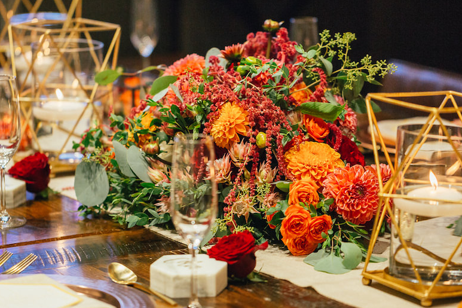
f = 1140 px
How about the brass geometric candle holder at [62, 82], does it exceed 12 centimeters across?
Answer: yes
Give me the depth of the gold spoon at [132, 279]. Give it in cm.
Answer: 141
What would the white marble hexagon block at [181, 276] measure tip to tip? Give it in cm.
Answer: 9
How long is the brass geometric candle holder at [62, 82], as best you can tell? Give it in cm.
Answer: 28
For the brass geometric candle holder at [62, 82] and the wine glass at [193, 209], whose distance to the camera is larger?
Answer: brass geometric candle holder
